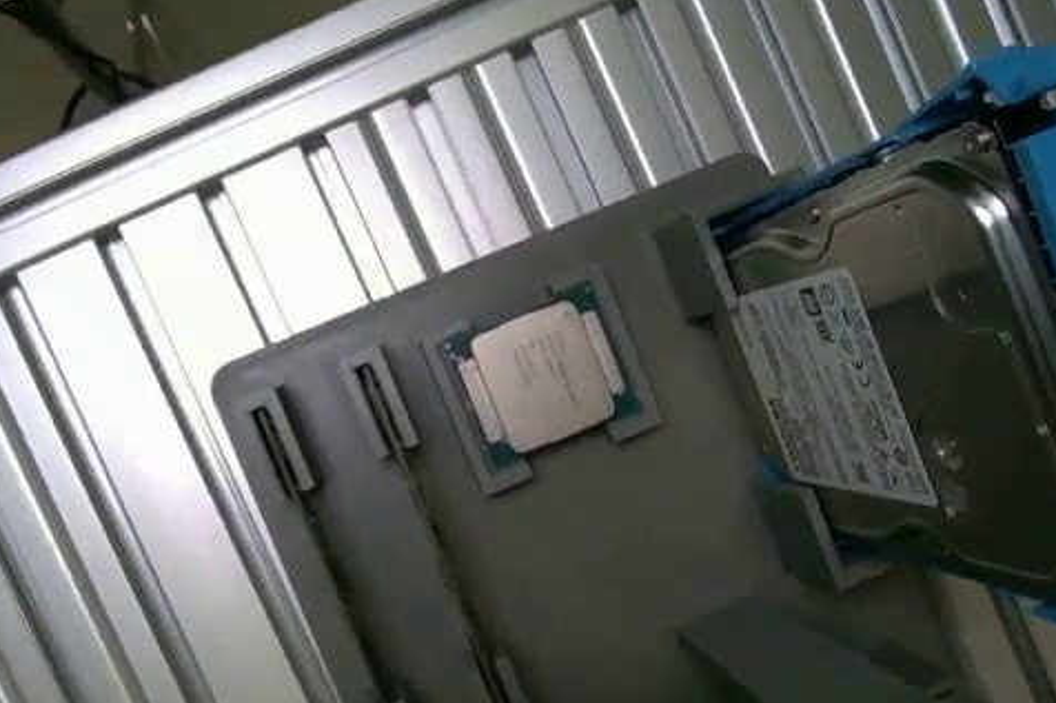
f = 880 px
**What's the minimum gripper opening that fits around the processor chip at (546, 380)? I need it in millimeters. Answer in JSON.**
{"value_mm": 44}

**The processor chip at (546, 380) is how far from the grey tray at (651, 575)? I need it in millimeters. Answer in JSON.**
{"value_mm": 79}

**What's the camera depth reading for the ram at (431, 553)? I need it in millimeters. Answer in JSON.**
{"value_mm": 301}

